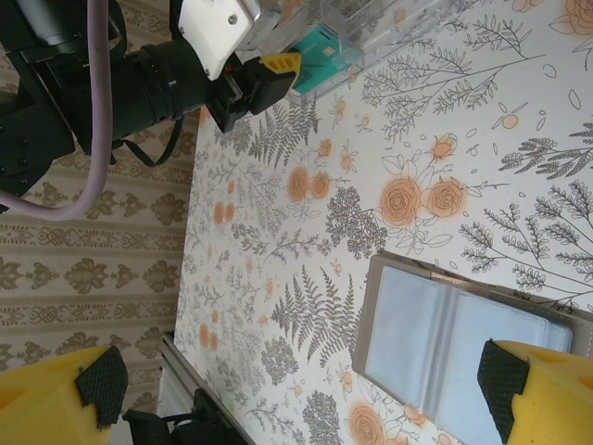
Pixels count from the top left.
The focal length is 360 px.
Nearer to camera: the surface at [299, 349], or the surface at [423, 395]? The surface at [423, 395]
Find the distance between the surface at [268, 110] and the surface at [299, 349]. 0.304 m
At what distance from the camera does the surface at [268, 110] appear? 0.484 m
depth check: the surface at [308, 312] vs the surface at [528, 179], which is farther The surface at [308, 312]
